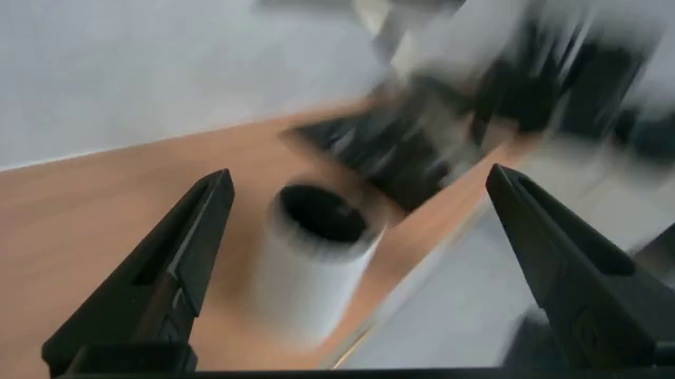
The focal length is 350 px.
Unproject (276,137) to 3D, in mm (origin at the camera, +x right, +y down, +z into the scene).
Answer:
(-171, -157, 961)

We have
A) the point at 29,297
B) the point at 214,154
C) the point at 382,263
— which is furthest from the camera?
the point at 214,154

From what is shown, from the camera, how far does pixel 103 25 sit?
0.578m

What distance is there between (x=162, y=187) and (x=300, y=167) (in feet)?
1.072

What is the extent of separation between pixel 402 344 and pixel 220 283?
119.1cm

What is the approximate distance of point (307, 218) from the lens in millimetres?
444

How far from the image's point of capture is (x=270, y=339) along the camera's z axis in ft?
1.631

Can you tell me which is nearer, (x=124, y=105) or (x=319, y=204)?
(x=319, y=204)

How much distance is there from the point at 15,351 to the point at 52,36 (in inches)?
18.18

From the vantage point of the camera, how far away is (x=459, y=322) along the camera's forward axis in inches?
67.16

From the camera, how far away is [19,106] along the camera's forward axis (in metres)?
0.558

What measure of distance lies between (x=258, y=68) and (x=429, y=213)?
1.887 ft

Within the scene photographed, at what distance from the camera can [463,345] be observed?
161.5 cm

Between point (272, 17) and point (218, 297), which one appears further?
point (272, 17)

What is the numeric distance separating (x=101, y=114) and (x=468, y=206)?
2.818ft

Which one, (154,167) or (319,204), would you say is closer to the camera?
(319,204)

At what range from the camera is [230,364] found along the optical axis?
17.20 inches

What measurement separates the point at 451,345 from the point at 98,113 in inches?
63.78

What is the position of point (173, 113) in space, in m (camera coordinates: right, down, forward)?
(-0.382, -0.187, 0.792)

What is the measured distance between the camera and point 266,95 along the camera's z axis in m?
0.982

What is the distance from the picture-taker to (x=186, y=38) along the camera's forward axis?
2.313 ft

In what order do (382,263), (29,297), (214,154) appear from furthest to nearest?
(214,154) > (382,263) > (29,297)

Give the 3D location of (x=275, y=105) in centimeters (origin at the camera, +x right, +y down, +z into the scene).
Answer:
(-18.8, -26.6, 103.8)
